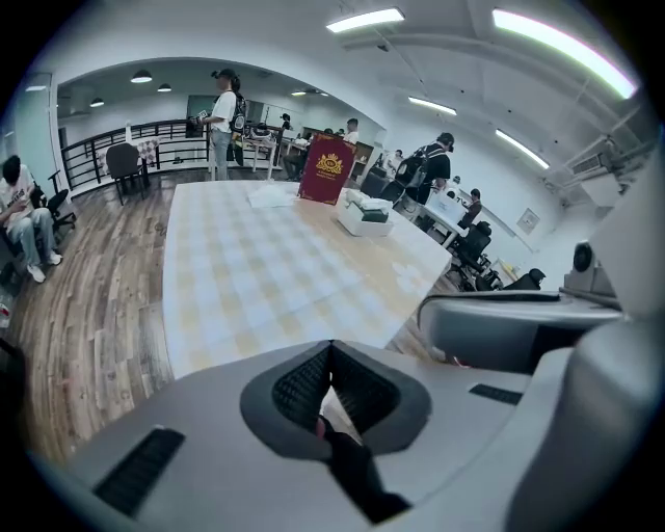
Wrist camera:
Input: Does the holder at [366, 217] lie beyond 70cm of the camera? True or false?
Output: false
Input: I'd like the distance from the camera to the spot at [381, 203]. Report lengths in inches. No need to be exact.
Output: 22
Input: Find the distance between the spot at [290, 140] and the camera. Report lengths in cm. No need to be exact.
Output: 324
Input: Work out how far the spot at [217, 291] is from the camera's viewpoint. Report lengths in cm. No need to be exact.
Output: 23
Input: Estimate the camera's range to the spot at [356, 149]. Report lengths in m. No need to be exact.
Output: 0.53
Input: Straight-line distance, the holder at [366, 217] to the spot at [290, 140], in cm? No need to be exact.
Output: 415
